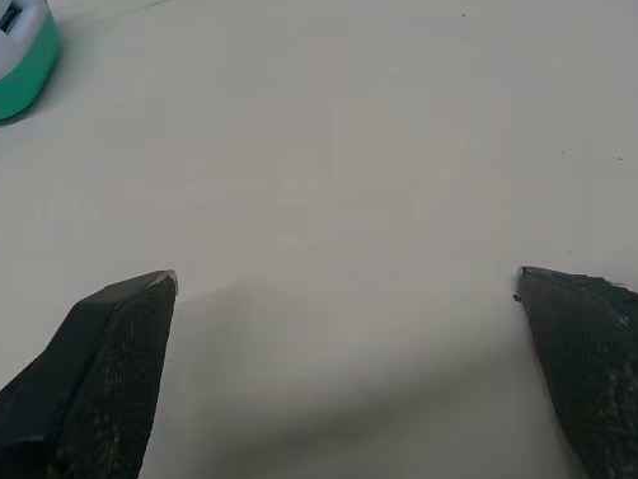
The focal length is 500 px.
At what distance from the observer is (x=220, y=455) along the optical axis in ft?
0.309

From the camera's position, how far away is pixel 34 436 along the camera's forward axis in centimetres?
5.5

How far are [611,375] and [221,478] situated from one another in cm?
6.7

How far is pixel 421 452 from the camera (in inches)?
3.63

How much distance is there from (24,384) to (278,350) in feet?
0.179

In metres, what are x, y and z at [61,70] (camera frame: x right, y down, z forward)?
(-0.110, -0.073, 0.212)

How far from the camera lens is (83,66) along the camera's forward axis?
211mm

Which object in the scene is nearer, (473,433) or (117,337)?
(117,337)

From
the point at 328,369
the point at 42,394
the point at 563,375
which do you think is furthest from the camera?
the point at 328,369

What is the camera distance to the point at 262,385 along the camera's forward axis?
0.103 meters

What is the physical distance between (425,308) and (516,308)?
1.9 cm

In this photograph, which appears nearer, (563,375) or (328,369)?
(563,375)

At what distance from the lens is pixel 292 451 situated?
9.4 cm

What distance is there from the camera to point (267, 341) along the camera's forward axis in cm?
10.9

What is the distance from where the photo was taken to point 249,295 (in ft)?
0.380

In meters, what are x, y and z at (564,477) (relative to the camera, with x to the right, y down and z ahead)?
(0.042, 0.041, 0.086)

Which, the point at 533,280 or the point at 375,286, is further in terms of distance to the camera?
the point at 375,286

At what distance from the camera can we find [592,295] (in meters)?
0.076

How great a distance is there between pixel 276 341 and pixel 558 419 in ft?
0.184

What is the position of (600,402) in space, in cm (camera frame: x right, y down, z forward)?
(4.1, 2.4, 7.3)

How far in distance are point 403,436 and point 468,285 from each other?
0.118 feet

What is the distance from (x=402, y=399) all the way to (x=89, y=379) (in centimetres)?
6.0

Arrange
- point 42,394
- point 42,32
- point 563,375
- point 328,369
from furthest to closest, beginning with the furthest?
point 42,32 > point 328,369 > point 563,375 > point 42,394
